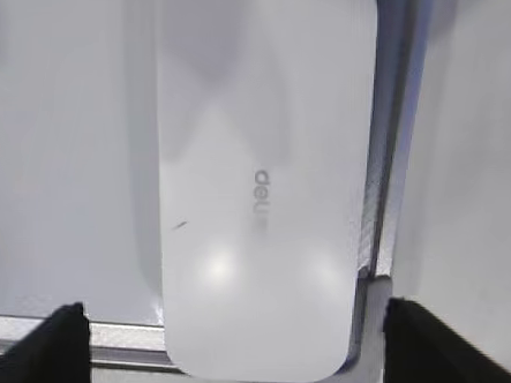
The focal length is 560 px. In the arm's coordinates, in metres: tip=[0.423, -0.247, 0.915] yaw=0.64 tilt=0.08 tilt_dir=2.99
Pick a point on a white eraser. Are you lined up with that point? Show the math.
White eraser: pixel (258, 181)
Going straight down, the gripper lands at: (240, 239)
Error right in the image ~ 0.005 m
Error up in the image ~ 0.018 m
Image right, in the arm's axes = (cos(yaw), sin(yaw)) = (cos(0.64), sin(0.64)) = (0.802, 0.597)
Image up, in the arm's axes = (-sin(yaw), cos(yaw)) = (-0.597, 0.802)
Move = error right * image right + error up * image up = 0.005 * (0.802, 0.597) + 0.018 * (-0.597, 0.802) = (-0.007, 0.017) m
Goal = tip + move = (0.423, -0.247) + (-0.007, 0.017) = (0.416, -0.230) m
Length of the move = sqrt((-0.007)**2 + 0.017**2) = 0.018 m
Lined up (within 0.02 m)? 0.018 < 0.02, so yes
